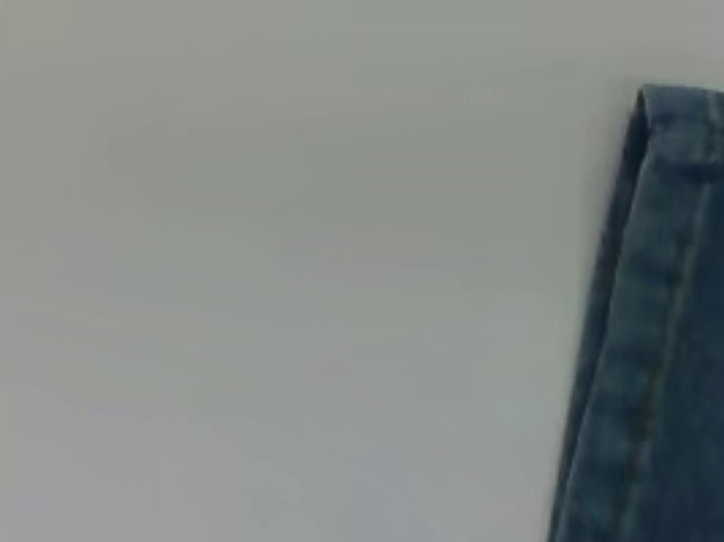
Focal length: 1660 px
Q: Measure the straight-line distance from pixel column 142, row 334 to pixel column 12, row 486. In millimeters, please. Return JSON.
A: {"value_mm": 49}
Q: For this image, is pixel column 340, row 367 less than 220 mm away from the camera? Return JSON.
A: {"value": false}
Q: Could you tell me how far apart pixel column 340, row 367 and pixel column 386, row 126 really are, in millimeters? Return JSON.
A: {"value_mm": 72}
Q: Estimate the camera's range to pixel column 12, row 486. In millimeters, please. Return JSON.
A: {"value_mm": 416}
